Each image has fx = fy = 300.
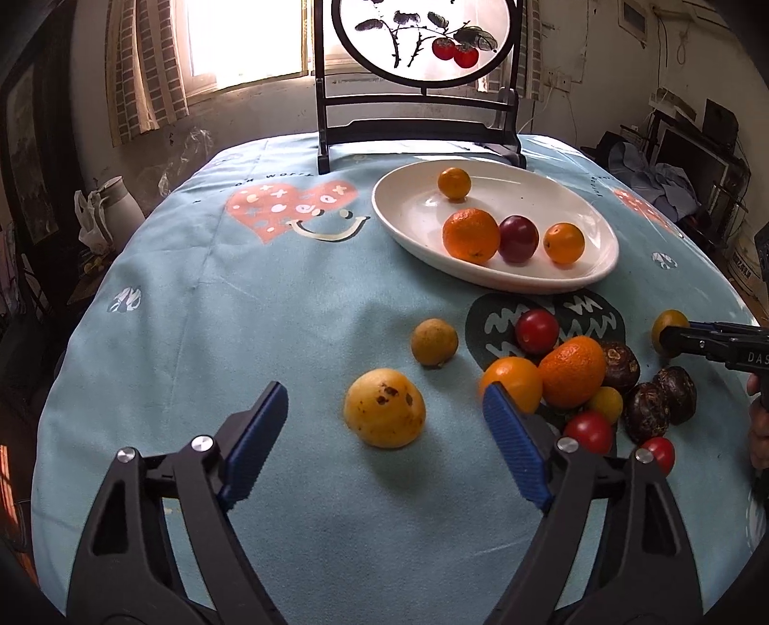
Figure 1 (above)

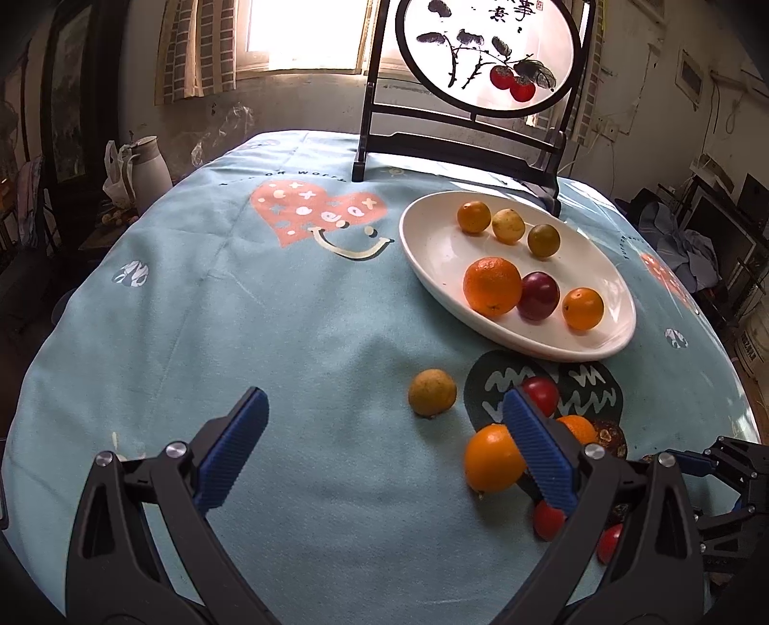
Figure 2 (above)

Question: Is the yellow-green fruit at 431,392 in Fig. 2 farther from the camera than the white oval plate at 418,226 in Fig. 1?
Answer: No

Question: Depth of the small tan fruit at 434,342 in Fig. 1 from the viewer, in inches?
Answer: 6 inches

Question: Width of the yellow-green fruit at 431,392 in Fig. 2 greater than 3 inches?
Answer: No

